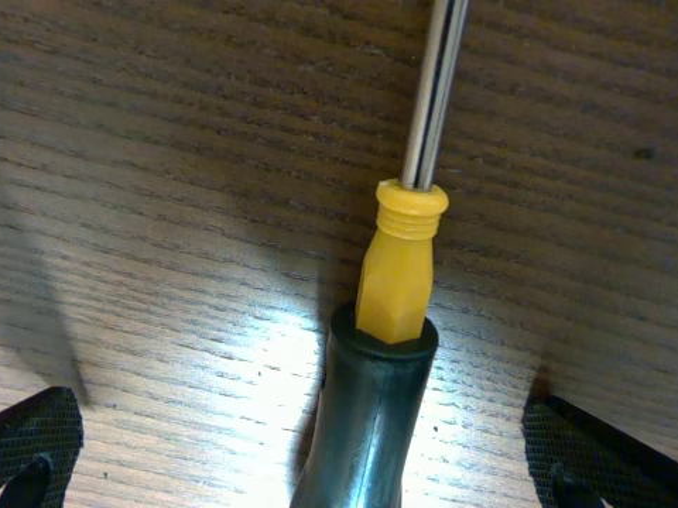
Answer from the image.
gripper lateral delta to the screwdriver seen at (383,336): right: 13 mm
